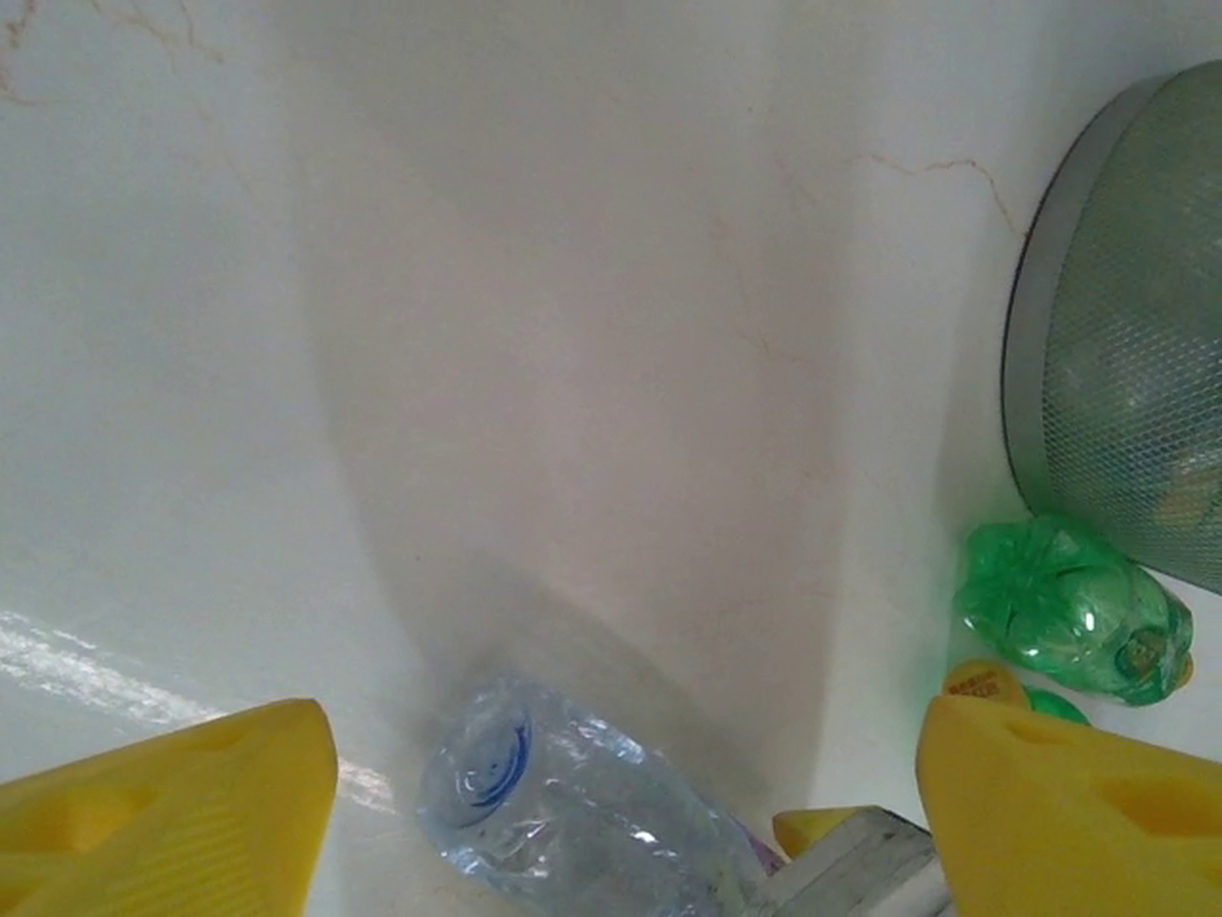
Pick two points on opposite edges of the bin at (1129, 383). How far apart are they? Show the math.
Physical span ≈ 17.8 cm
Edge pixels: (1111, 102), (1111, 543)
Span in the image = 543 - 102 = 441 px
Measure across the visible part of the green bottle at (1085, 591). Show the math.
Physical span ≈ 5.7 cm
Edge pixels: (1040, 673), (1111, 546)
Span in the image = √((1111 - 1040)² + (673 - 546)²) = 145 px
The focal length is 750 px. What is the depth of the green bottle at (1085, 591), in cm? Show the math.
Depth = focal length × physical span / span in the image = 750 × 5.7 / 145 = 29.5 cm
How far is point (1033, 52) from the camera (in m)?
0.273
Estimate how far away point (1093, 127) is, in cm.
29.6
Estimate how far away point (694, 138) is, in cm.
21.1
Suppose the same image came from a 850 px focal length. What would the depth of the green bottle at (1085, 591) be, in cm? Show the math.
Depth = focal length × physical span / span in the image = 850 × 5.7 / 145 = 33.4 cm
